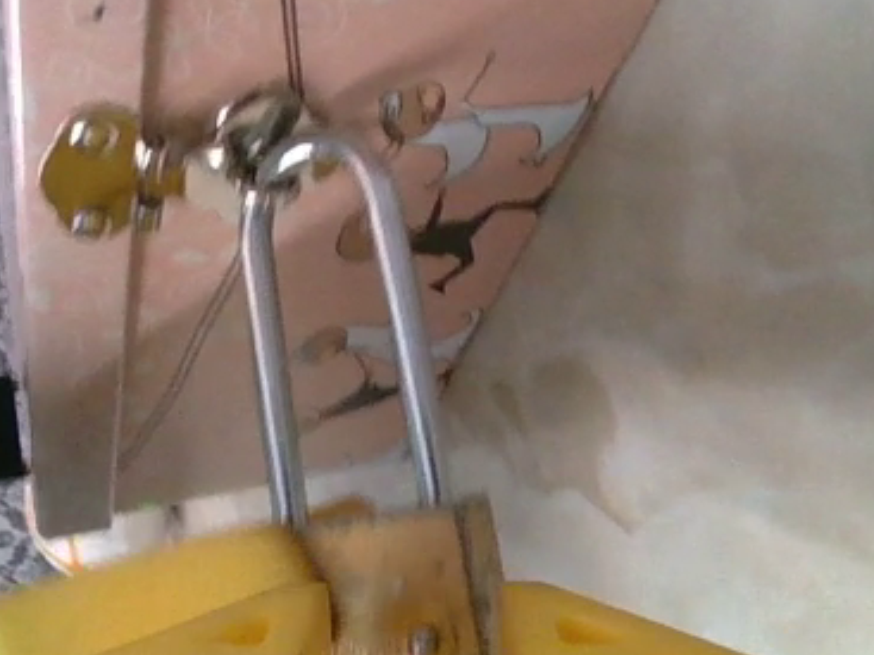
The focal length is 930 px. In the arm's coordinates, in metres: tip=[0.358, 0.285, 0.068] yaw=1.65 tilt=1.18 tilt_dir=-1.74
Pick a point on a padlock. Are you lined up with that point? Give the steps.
Padlock: pixel (403, 637)
Where the gripper would land if lowered vertically: (448, 613)
Offset right in the picture ≈ -0.001 m
Offset up in the picture ≈ -0.002 m
Picture right, in the arm's axes = (cos(yaw), sin(yaw)) = (cos(1.65), sin(1.65)) = (-0.079, 0.997)
Picture up, in the arm's axes = (-sin(yaw), cos(yaw)) = (-0.997, -0.079)
Move = offset right × picture right + offset up × picture up = -0.001 × (-0.079, 0.997) + (-0.002) × (-0.997, -0.079) = (0.002, -0.001) m
Goal = tip + move = (0.358, 0.285) + (0.002, -0.001) = (0.360, 0.284) m
Length of the move = √(0.002² + (-0.001)²) = 0.002 m
Lined up (within 0.02 m)? 0.002 < 0.02, so yes
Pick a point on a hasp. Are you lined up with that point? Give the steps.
Hasp: pixel (241, 144)
Where the gripper would land if lowered vertically: (448, 613)
Offset right in the picture ≈ -0.036 m
Offset up in the picture ≈ 0.045 m
Picture right, in the arm's axes = (cos(yaw), sin(yaw)) = (cos(1.65), sin(1.65)) = (-0.079, 0.997)
Picture up, in the arm's axes = (-sin(yaw), cos(yaw)) = (-0.997, -0.079)
Move = offset right × picture right + offset up × picture up = -0.036 × (-0.079, 0.997) + 0.045 × (-0.997, -0.079) = (-0.042, -0.039) m
Goal = tip + move = (0.358, 0.285) + (-0.042, -0.039) = (0.316, 0.246) m
Length of the move = √((-0.042)² + (-0.039)²) = 0.057 m
Lined up (within 0.02 m)? 0.057 ≥ 0.02, so no
